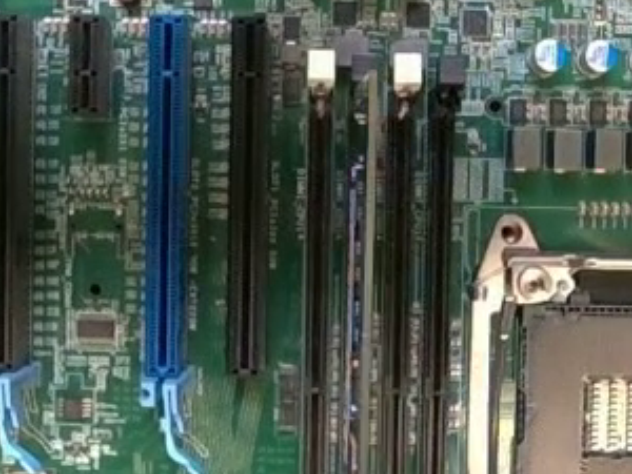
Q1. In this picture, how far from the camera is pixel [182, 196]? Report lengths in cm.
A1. roughly 21.1 cm

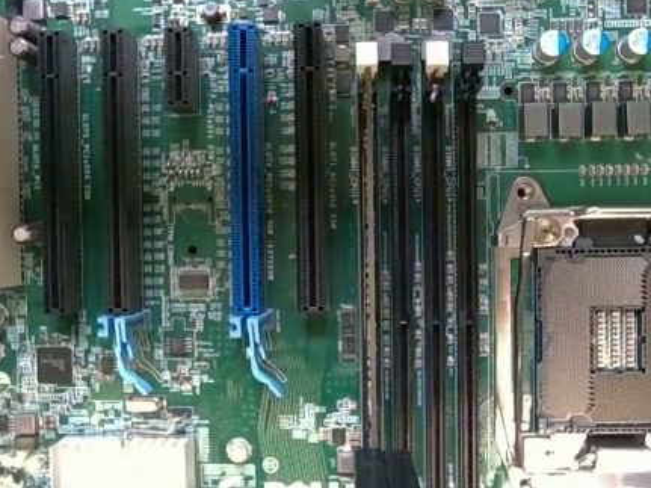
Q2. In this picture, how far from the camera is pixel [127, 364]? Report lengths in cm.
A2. roughly 18.3 cm

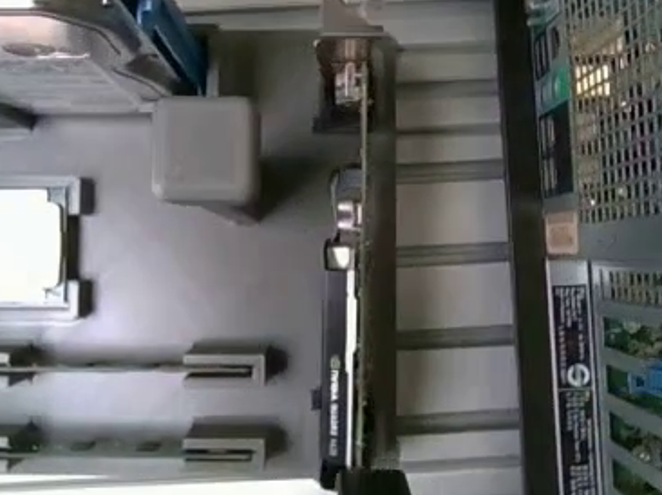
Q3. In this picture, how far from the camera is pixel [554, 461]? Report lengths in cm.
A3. roughly 32.3 cm

